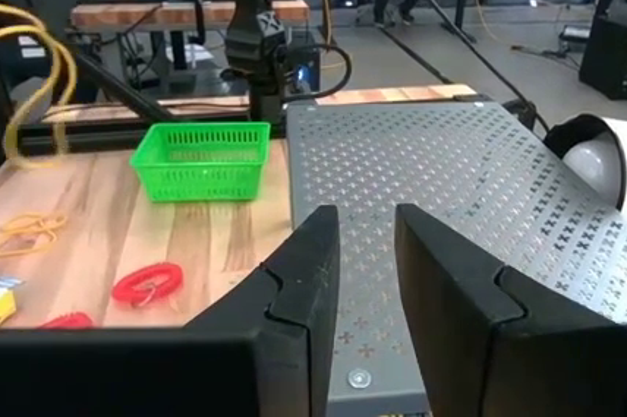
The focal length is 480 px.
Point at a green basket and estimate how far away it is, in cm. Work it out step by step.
Position in the image: (219, 167)
Edges: (131, 162), (264, 162)
Size in the image = 264 − 131 = 133 px
Actual size ≈ 14.9 cm
Distance = focal length × actual size ÷ size in the image = 480 × 14.9 ÷ 133 = 53.8 cm
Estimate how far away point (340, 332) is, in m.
0.219
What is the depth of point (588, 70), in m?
3.526
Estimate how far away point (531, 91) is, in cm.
340.8
